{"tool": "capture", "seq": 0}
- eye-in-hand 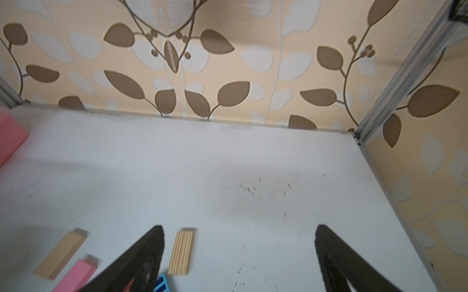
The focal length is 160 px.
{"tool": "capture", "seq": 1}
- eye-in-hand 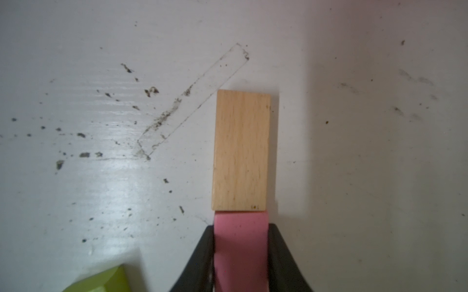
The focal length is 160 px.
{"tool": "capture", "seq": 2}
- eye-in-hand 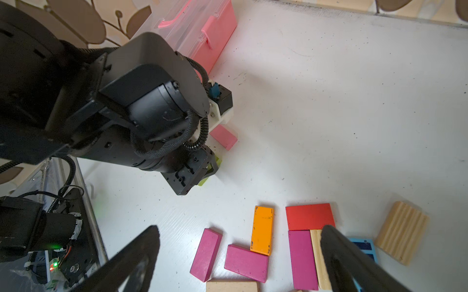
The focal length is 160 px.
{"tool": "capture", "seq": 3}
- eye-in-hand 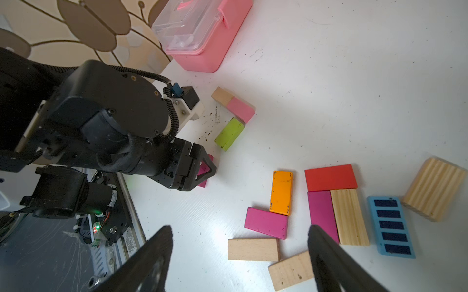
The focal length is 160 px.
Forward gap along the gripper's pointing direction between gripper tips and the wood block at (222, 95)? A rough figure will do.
roughly 13 in

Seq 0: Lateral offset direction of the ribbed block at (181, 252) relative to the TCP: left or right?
left

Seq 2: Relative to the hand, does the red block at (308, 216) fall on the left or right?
right

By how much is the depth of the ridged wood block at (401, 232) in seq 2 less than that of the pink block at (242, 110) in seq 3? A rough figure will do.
5 in

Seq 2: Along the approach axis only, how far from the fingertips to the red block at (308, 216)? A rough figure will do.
roughly 4 in

